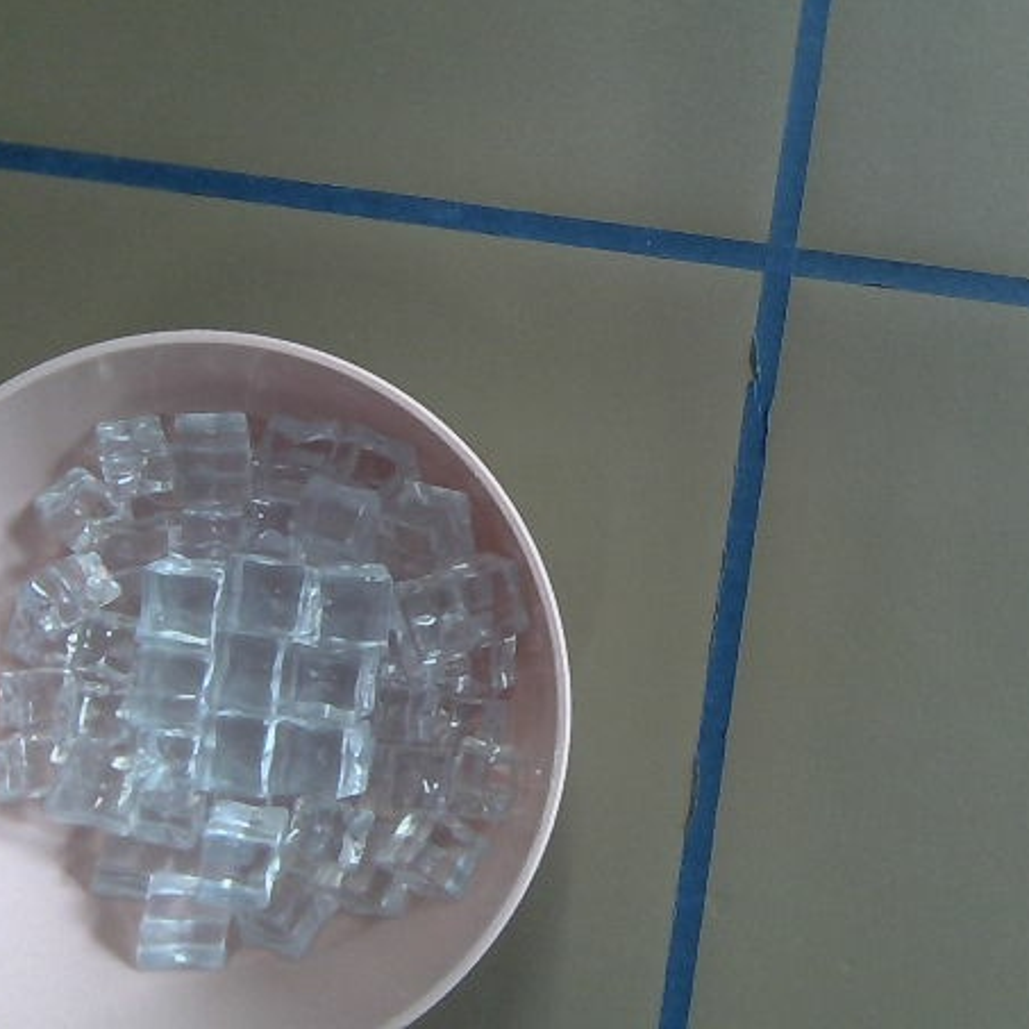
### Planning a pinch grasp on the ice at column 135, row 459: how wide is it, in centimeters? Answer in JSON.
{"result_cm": 2.0}

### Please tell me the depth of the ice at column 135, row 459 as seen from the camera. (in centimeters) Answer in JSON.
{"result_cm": 32.5}

